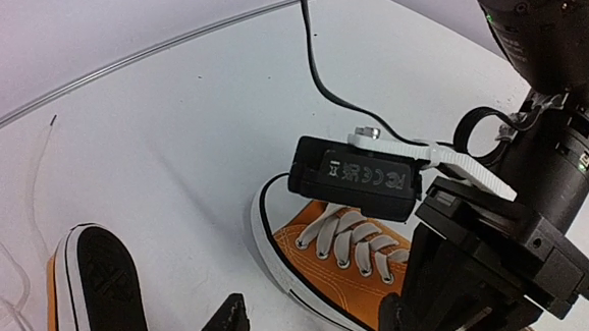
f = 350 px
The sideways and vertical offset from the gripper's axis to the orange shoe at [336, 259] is 1.3 centimetres to the right and 9.8 centimetres down.
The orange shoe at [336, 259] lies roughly 14.9 centimetres from the fingertips.
